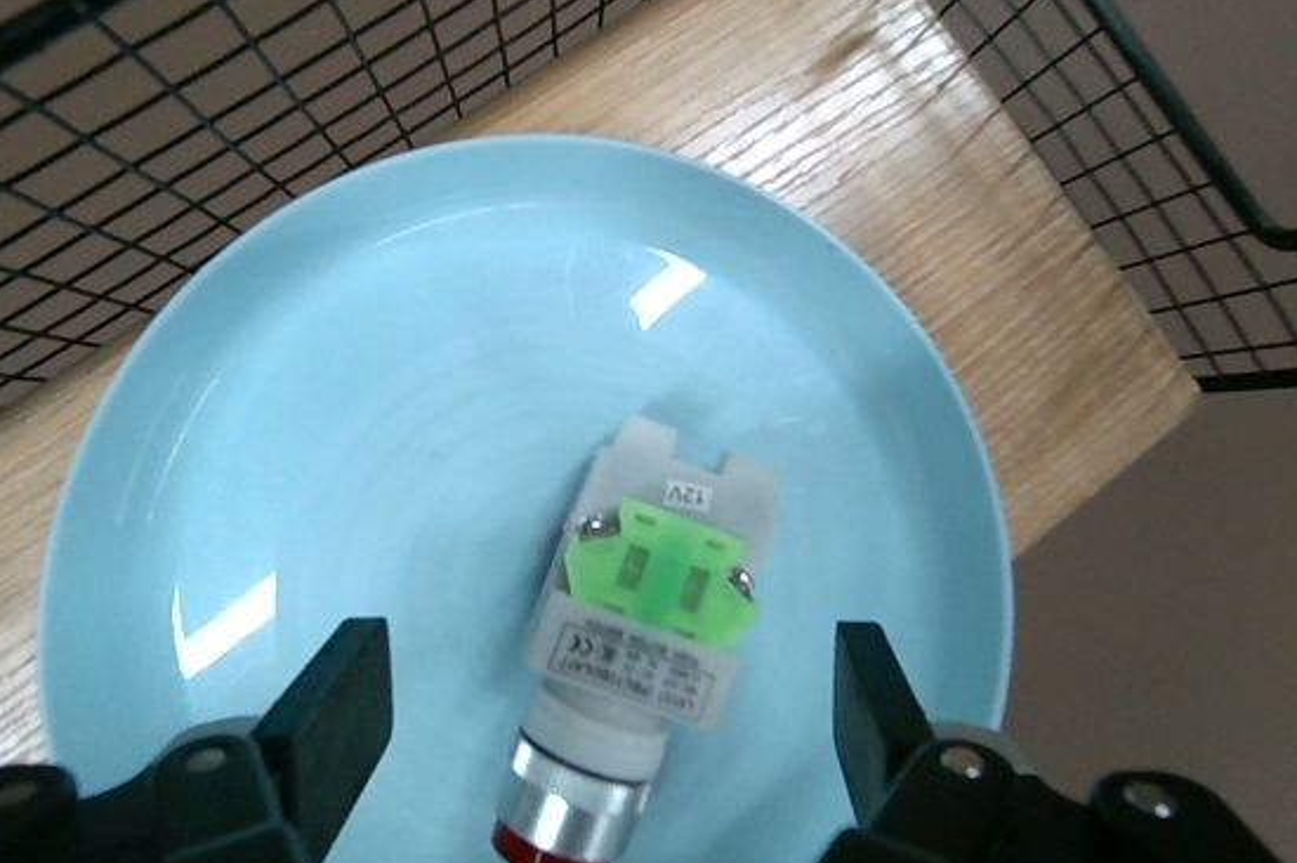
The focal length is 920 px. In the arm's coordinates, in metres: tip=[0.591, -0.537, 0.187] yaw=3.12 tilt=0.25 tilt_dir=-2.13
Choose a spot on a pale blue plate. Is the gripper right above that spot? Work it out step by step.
Pale blue plate: pixel (354, 425)
Where the gripper would land: (610, 685)
Error right in the image ≈ -0.051 m
Error up in the image ≈ 0.048 m
Image right, in the arm's axes = (cos(yaw), sin(yaw)) = (cos(3.12), sin(3.12)) = (-1.000, 0.022)
Image up, in the arm's axes = (-sin(yaw), cos(yaw)) = (-0.022, -1.000)
Move = error right × image right + error up × image up = -0.051 × (-1.000, 0.022) + 0.048 × (-0.022, -1.000) = (0.050, -0.049) m
Goal = tip + move = (0.591, -0.537) + (0.050, -0.049) = (0.641, -0.586) m
Distance to move = √(0.050² + (-0.049)²) = 0.070 m
Lined up (within 0.02 m)? 0.070 ≥ 0.02, so no
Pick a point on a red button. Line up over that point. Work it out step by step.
Red button: pixel (522, 850)
Where the gripper would land: (610, 685)
Error right in the image ≈ -0.016 m
Error up in the image ≈ -0.027 m
Image right, in the arm's axes = (cos(yaw), sin(yaw)) = (cos(3.12), sin(3.12)) = (-1.000, 0.022)
Image up, in the arm's axes = (-sin(yaw), cos(yaw)) = (-0.022, -1.000)
Move = error right × image right + error up × image up = -0.016 × (-1.000, 0.022) + (-0.027) × (-0.022, -1.000) = (0.017, 0.027) m
Goal = tip + move = (0.591, -0.537) + (0.017, 0.027) = (0.608, -0.510) m
Distance to move = √(0.017² + 0.027²) = 0.032 m
Already lined up (within 0.02 m)? 0.032 ≥ 0.02, so no
